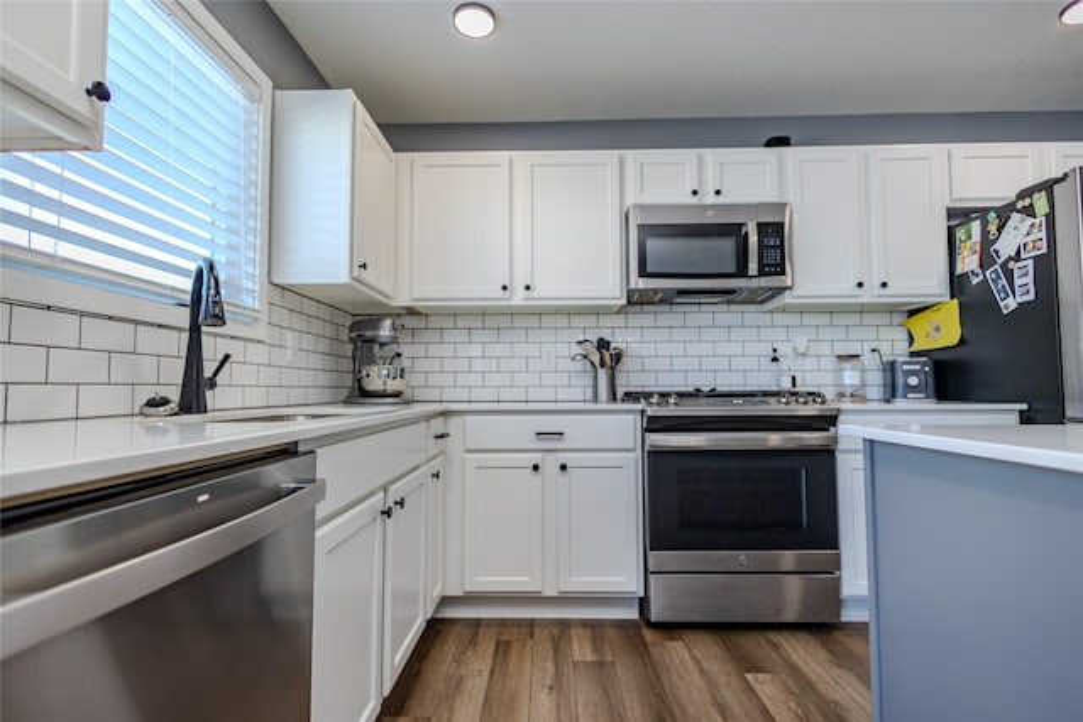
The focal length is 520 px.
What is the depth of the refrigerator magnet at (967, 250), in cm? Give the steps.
Edges: (968, 221), (968, 273)
Physical span ~ 24.3 cm
Span in the image = 273 - 221 = 52 px
Distance = focal length * physical span / span in the image = 520 * 24.3 / 52 = 243.0 cm
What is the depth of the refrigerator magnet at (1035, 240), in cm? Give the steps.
Edges: (1033, 218), (1033, 257)
Physical span ~ 15.8 cm
Span in the image = 257 - 218 = 39 px
Distance = focal length * physical span / span in the image = 520 * 15.8 / 39 = 210.7 cm
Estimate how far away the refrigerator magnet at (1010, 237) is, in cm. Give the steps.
Edges: (1025, 214), (997, 262)
Physical span ~ 23.7 cm
Span in the image = sqrt((1025 - 997)**2 + (262 - 214)**2) = 56 px
Distance = focal length * physical span / span in the image = 520 * 23.7 / 56 = 220.1 cm
